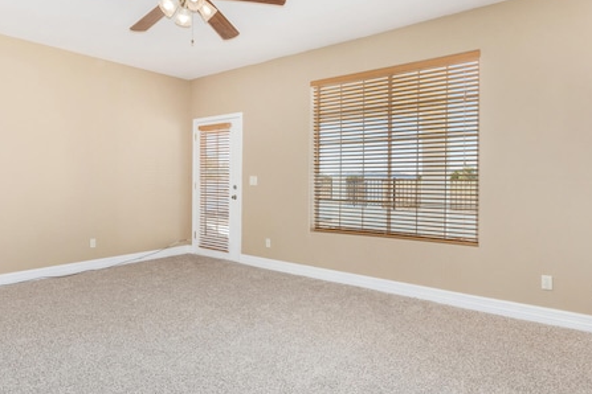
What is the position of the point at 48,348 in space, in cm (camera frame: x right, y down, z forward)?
(-166, 102, 245)

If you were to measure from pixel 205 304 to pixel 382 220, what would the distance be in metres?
2.04

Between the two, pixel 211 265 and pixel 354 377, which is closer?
pixel 354 377

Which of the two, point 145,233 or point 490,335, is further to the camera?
point 145,233

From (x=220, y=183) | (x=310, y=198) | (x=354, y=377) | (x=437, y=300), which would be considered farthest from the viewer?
(x=220, y=183)

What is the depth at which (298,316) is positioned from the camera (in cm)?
332

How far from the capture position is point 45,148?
416cm

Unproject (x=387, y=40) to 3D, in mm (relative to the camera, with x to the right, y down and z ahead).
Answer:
(936, -1657, 4136)

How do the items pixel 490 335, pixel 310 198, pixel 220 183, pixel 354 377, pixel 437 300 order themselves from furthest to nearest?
pixel 220 183 > pixel 310 198 > pixel 437 300 > pixel 490 335 > pixel 354 377

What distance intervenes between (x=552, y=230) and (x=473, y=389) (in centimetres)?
175

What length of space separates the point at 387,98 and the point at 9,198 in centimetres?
422

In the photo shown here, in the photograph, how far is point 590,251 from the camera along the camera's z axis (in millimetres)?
3280

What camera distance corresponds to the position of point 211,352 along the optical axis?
2547 millimetres

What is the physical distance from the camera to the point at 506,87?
3.53 m

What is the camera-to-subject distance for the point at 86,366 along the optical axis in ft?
7.35

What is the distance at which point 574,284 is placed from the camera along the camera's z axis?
3.34 meters

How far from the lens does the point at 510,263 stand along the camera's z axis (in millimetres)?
3580

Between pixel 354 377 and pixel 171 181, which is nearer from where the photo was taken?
pixel 354 377

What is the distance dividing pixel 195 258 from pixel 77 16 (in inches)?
135

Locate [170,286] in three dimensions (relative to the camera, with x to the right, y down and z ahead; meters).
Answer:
(-1.36, 0.95, 4.05)

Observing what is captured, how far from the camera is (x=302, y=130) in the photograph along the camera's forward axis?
4.76 m

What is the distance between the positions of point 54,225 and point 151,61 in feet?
7.86

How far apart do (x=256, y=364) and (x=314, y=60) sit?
3512mm
